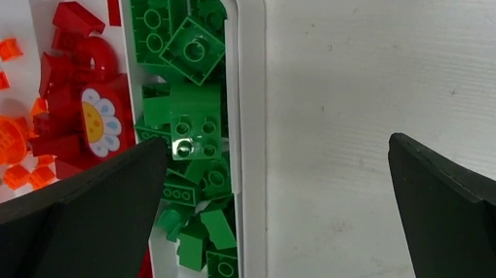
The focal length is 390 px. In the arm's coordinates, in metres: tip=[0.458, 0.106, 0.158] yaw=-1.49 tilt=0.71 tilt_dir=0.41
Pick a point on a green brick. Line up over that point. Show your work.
Green brick: at (222, 261)
Where the gripper would land: (332, 84)
Error right in the picture ≈ -0.083 m
Error up in the picture ≈ -0.141 m
Picture right, in the arm's axes = (cos(yaw), sin(yaw)) = (cos(-1.49), sin(-1.49)) = (0.081, -0.997)
Picture up, in the arm's axes = (-sin(yaw), cos(yaw)) = (0.997, 0.081)
Move = error right × picture right + error up × picture up = -0.083 × (0.081, -0.997) + (-0.141) × (0.997, 0.081) = (-0.147, 0.071) m
Goal = tip + move = (0.458, 0.106) + (-0.147, 0.071) = (0.311, 0.177) m
Distance to move = √((-0.147)² + 0.071²) = 0.163 m
Lined up already (within 0.02 m)? 0.163 ≥ 0.02, so no
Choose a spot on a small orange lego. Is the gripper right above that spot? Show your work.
Small orange lego: at (8, 48)
Where the gripper would land: (332, 84)
Error right in the picture ≈ -0.274 m
Error up in the picture ≈ 0.025 m
Picture right, in the arm's axes = (cos(yaw), sin(yaw)) = (cos(-1.49), sin(-1.49)) = (0.081, -0.997)
Picture up, in the arm's axes = (-sin(yaw), cos(yaw)) = (0.997, 0.081)
Move = error right × picture right + error up × picture up = -0.274 × (0.081, -0.997) + 0.025 × (0.997, 0.081) = (0.003, 0.275) m
Goal = tip + move = (0.458, 0.106) + (0.003, 0.275) = (0.461, 0.381) m
Distance to move = √(0.003² + 0.275²) = 0.275 m
Lined up (within 0.02 m)? 0.275 ≥ 0.02, so no
